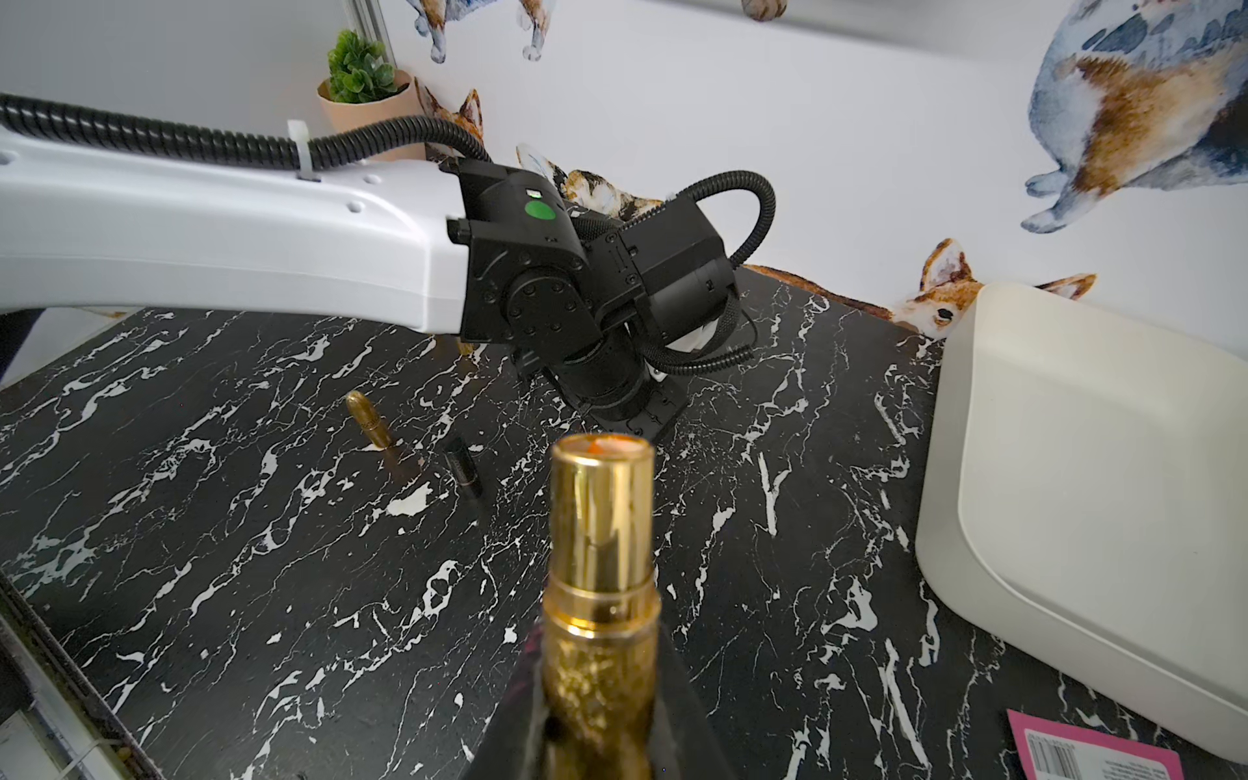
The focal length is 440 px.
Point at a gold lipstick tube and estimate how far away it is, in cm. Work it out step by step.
Position in the image: (600, 732)
Edge pixels: (542, 606), (659, 608)
Size in pixels = sqrt((659 - 542)**2 + (608 - 606)**2) = 117 px
Real size ~ 1.8 cm
Distance from the camera = focal length * real size / size in pixels = 440 * 1.8 / 117 = 6.8 cm
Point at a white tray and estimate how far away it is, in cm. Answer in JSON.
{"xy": [1081, 543], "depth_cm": 39.2}
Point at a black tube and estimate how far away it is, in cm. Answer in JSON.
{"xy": [166, 142], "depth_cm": 14.7}
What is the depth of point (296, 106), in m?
0.666
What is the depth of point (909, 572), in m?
0.376
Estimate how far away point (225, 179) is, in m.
0.152
